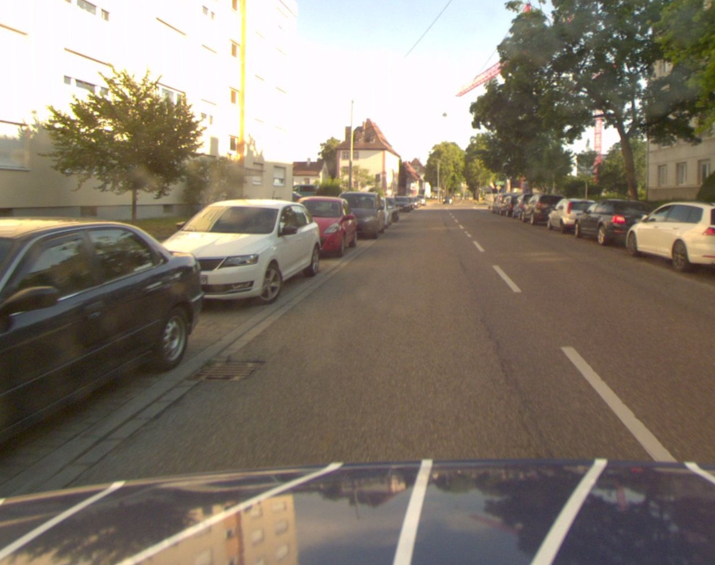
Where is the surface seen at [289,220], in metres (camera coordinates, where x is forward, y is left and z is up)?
(8.89, 1.08, 1.07)

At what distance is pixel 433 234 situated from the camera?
64.2 feet

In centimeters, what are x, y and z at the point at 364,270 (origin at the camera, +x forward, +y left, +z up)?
(1170, -27, 29)

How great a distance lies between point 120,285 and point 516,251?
10.7m

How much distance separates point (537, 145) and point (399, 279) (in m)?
44.4

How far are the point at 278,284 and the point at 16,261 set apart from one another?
4.47 metres

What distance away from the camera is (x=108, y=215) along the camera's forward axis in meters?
20.5

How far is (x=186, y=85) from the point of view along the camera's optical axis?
24.4 metres

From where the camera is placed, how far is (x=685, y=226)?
30.9ft

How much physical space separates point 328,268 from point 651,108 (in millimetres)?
18053

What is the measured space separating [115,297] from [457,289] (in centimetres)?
548

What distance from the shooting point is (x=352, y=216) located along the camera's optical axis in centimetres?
1540

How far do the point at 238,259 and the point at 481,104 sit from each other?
67.5 feet

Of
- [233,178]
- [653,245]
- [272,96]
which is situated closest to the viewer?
[653,245]

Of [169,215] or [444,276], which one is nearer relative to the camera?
[444,276]

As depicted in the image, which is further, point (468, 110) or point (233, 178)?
point (468, 110)

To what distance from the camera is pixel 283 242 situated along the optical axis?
8.11 metres

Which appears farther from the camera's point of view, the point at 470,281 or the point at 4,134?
the point at 4,134

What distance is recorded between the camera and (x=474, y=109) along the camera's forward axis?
28827 mm

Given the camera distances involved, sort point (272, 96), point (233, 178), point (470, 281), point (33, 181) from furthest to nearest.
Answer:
point (272, 96)
point (233, 178)
point (33, 181)
point (470, 281)

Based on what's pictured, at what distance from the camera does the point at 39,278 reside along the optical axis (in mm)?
4866

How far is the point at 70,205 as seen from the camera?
1857 cm

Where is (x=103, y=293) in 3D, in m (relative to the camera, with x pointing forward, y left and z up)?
(4.35, 1.91, -0.05)
